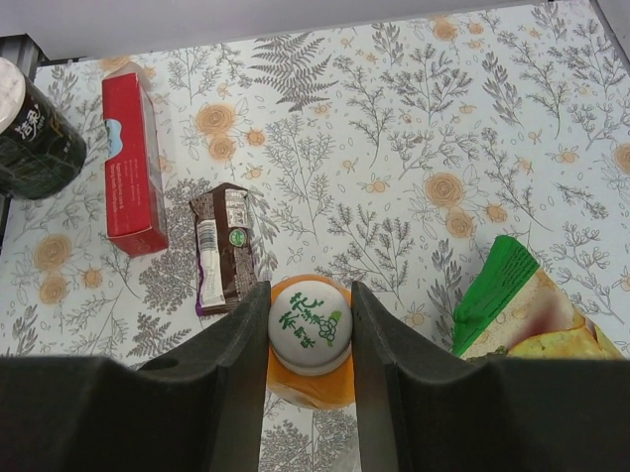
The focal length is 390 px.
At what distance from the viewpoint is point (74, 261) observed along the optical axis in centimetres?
38.8

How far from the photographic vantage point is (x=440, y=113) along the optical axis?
43.3 cm

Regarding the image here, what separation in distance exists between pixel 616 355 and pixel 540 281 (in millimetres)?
64

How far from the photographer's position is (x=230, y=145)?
43.1cm

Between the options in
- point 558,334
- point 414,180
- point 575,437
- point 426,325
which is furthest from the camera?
point 414,180

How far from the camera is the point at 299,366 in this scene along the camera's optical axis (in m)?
0.129

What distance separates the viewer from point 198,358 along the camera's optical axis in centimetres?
7.8

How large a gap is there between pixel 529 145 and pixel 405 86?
5.91 inches

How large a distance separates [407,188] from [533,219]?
0.414 ft

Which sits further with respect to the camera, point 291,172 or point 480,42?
point 480,42

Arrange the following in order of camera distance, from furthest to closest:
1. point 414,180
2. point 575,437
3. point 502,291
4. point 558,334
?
1. point 414,180
2. point 502,291
3. point 558,334
4. point 575,437

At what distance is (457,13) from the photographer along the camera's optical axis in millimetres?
489

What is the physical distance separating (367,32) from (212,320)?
38.9 cm

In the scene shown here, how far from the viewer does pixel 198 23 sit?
518mm

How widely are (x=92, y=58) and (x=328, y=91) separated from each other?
0.335m

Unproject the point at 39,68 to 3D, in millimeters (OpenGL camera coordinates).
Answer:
(-348, 211, -490)

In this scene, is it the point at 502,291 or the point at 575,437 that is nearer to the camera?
the point at 575,437

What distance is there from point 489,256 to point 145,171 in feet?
1.039

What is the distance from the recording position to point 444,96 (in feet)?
1.449

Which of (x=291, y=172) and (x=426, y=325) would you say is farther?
(x=291, y=172)

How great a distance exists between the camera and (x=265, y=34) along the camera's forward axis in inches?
21.48

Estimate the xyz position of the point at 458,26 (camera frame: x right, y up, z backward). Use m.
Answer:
(0.178, 0.260, -0.482)

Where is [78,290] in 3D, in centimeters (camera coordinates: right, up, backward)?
(-23.0, -5.3, -37.7)
